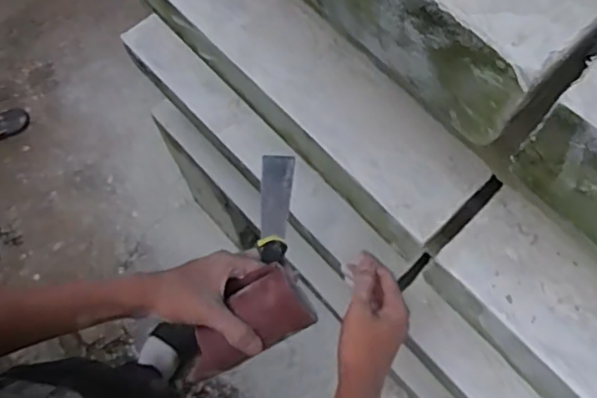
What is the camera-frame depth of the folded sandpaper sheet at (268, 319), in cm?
58.4
